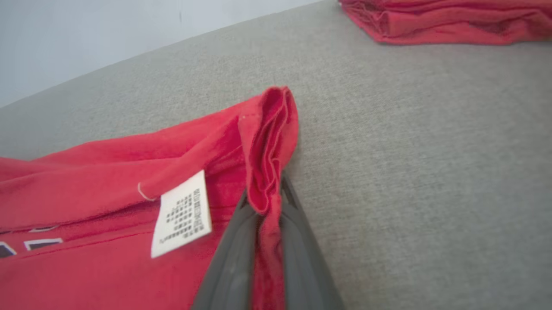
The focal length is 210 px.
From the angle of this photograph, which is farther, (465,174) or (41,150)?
(41,150)

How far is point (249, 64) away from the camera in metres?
0.20

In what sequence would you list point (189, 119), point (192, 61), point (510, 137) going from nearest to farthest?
1. point (510, 137)
2. point (189, 119)
3. point (192, 61)

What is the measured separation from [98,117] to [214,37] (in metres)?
0.18

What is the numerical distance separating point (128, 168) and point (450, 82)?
21.5 cm

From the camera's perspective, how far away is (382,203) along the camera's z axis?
0.10 metres

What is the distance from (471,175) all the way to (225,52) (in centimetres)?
23.8

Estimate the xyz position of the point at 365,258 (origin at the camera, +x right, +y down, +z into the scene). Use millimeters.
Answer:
(38, 38, 91)

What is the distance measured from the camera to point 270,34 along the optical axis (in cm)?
23.7

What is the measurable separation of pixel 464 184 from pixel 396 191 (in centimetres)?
3.1

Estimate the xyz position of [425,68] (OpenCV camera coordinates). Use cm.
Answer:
(10.7, -7.4, 14.9)

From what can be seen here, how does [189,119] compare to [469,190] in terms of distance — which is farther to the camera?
[189,119]

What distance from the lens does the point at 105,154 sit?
5.64 inches

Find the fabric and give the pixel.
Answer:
[267,172]

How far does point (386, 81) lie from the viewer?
14.8 centimetres

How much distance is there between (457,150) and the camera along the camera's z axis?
0.11 meters

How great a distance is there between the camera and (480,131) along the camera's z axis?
0.11 metres

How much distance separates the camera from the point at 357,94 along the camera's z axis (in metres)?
0.14
